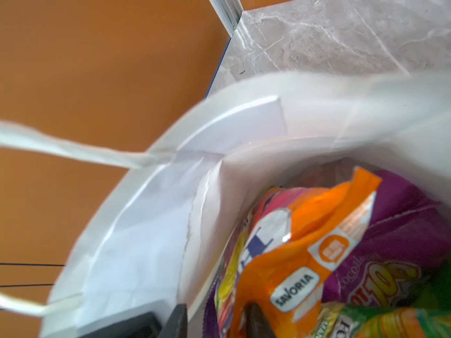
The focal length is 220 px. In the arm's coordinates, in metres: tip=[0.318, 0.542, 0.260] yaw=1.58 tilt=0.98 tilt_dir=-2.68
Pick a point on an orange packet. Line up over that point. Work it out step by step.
Orange packet: at (292, 271)
Where the gripper would land: (319, 295)
Error right in the picture ≈ 0.034 m (measured in the arm's xy plane; from this camera angle, the point appears left of the landing spot)
Error up in the picture ≈ 0.017 m
Picture right, in the arm's axes = (cos(yaw), sin(yaw)) = (cos(1.58), sin(1.58)) = (-0.009, 1.000)
Picture up, in the arm's axes = (-sin(yaw), cos(yaw)) = (-1.000, -0.009)
Move = error right × picture right + error up × picture up = 0.034 × (-0.009, 1.000) + 0.017 × (-1.000, -0.009) = (-0.017, 0.034) m
Target = tip + move = (0.318, 0.542) + (-0.017, 0.034) = (0.301, 0.576) m
Length of the move = √((-0.017)² + 0.034²) = 0.038 m
Lined up to begin with (within 0.02 m)? 0.038 ≥ 0.02, so no
